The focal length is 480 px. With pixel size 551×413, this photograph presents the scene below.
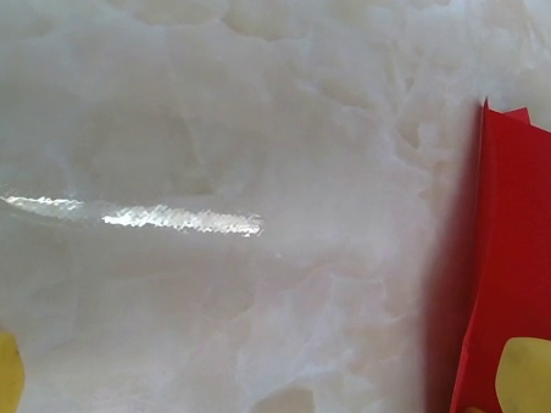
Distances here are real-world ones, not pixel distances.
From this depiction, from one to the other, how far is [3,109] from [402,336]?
0.148 meters

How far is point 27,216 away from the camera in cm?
9.9

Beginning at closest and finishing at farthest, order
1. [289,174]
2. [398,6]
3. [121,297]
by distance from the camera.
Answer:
1. [121,297]
2. [289,174]
3. [398,6]

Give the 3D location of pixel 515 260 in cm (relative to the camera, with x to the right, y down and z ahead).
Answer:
(9.5, 2.1, 19.3)

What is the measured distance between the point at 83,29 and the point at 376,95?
0.312 ft

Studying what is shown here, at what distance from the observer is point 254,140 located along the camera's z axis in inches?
5.19

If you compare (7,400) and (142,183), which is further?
(142,183)

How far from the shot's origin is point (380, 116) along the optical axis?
6.37 inches

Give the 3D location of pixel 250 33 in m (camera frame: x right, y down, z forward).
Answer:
(-0.007, -0.047, 0.128)

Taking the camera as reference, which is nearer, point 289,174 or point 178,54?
point 178,54

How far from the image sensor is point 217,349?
0.429ft

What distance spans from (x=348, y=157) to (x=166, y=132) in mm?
63

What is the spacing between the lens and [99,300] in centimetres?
11.0

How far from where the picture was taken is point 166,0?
11.2 centimetres

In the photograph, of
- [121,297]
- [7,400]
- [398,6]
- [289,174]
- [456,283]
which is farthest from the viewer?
[456,283]

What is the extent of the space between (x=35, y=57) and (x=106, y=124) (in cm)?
2.0

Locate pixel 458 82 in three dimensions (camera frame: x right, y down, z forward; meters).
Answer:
(0.071, -0.048, 0.187)

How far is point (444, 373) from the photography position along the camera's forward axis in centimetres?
19.7

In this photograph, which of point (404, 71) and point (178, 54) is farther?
point (404, 71)

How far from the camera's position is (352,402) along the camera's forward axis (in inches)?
6.51

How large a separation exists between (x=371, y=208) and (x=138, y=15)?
0.095 meters

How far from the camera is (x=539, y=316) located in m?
0.192

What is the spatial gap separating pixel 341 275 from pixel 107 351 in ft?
0.251
